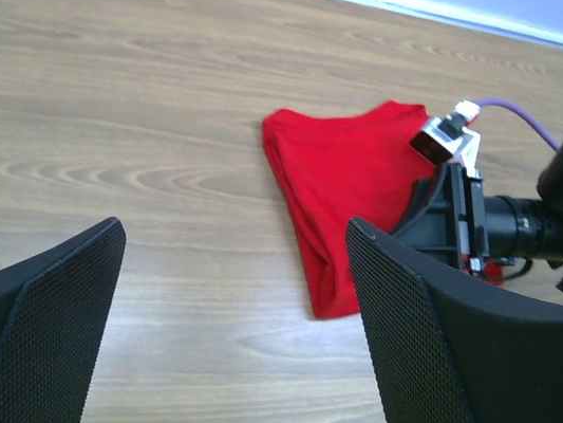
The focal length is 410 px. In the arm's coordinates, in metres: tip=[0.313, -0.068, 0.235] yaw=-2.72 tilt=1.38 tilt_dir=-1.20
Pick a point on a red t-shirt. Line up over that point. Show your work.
Red t-shirt: pixel (354, 166)
Going straight down, the gripper lands at: (173, 320)
Offset right in the image ≈ 0.180 m
Offset up in the image ≈ 0.165 m
Image right, in the arm's axes = (cos(yaw), sin(yaw)) = (cos(-2.72), sin(-2.72)) = (-0.912, -0.409)
Image up, in the arm's axes = (-sin(yaw), cos(yaw)) = (0.409, -0.912)
Move = offset right × image right + offset up × image up = 0.180 × (-0.912, -0.409) + 0.165 × (0.409, -0.912) = (-0.097, -0.224) m
Goal = tip + move = (0.313, -0.068) + (-0.097, -0.224) = (0.216, -0.292) m
Distance to move = √((-0.097)² + (-0.224)²) = 0.244 m
Lined up already (within 0.02 m)? 0.244 ≥ 0.02, so no
